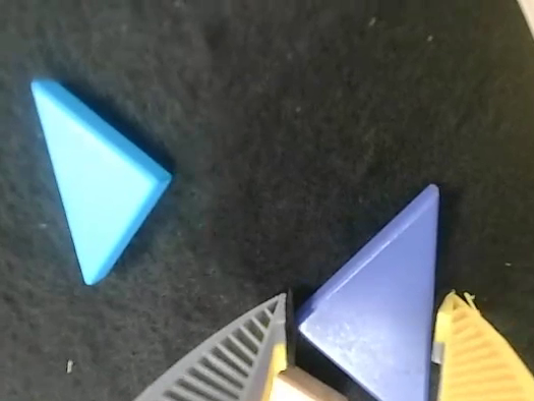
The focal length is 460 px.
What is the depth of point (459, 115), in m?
0.099
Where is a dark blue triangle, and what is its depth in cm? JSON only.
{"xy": [381, 317], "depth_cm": 10.6}
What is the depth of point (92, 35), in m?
0.099
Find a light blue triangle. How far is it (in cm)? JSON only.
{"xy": [103, 183], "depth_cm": 10.1}
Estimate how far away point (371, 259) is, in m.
0.102
